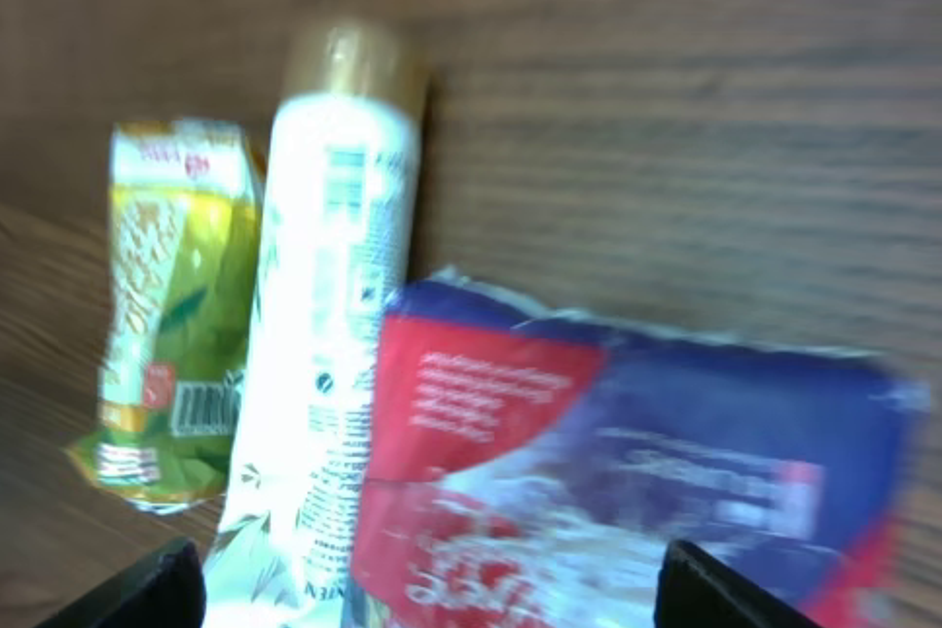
Question: The gripper is over the red-and-blue packet seen at column 627, row 490 and must go to the white tube. Which way across the image should it move, left or right?
Answer: left

Question: If x-coordinates increased from the right edge toward the left edge, would the white tube have a higher x-coordinate than the red-and-blue packet seen at column 627, row 490?
Answer: yes

